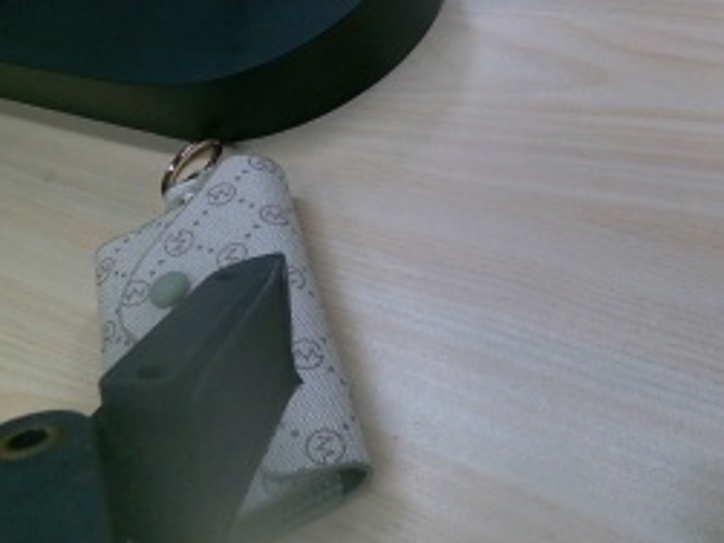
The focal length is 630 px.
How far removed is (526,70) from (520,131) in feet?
0.092

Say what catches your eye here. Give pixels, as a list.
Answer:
- metal ring (188, 157)

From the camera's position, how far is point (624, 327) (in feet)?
0.493

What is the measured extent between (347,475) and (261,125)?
0.442 ft

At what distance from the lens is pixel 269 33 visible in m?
0.272

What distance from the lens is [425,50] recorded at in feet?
0.768

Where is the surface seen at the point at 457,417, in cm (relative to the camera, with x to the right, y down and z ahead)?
(2.4, 3.6, 15.6)

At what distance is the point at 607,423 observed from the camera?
141mm

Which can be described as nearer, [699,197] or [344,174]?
[699,197]

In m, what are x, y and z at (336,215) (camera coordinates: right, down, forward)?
(-0.008, -0.018, 0.207)

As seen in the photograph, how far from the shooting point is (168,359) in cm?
7.2

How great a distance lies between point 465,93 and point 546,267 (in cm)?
7.8

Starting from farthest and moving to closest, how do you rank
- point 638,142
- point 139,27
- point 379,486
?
point 139,27, point 638,142, point 379,486

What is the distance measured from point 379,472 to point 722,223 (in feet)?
0.360

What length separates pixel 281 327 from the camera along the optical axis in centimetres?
9.6

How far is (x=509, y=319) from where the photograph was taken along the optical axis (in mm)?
164

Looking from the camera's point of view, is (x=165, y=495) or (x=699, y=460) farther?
(x=699, y=460)

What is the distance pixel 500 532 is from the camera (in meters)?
0.139
